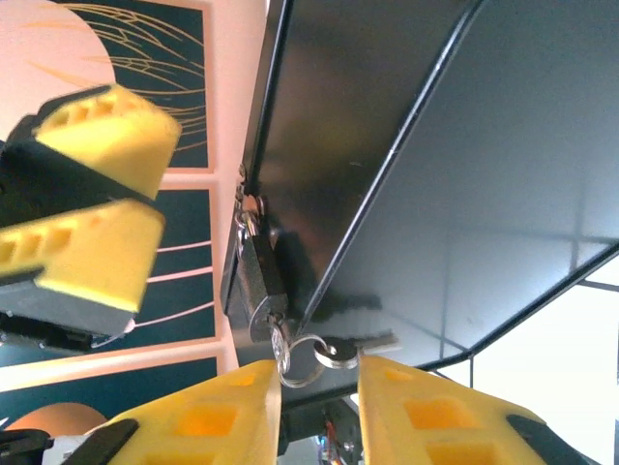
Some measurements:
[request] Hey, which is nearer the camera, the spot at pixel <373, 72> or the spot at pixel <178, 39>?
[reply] The spot at pixel <373, 72>.
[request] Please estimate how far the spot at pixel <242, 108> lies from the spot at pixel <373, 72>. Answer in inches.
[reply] 29.5 in.
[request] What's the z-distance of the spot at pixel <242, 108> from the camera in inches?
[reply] 30.7 in.
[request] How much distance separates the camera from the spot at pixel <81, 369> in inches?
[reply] 27.9 in.
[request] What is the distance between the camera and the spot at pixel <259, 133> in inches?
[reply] 5.5 in.
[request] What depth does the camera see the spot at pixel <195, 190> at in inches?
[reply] 30.0 in.
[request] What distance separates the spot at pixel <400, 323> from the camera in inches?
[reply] 6.2 in.
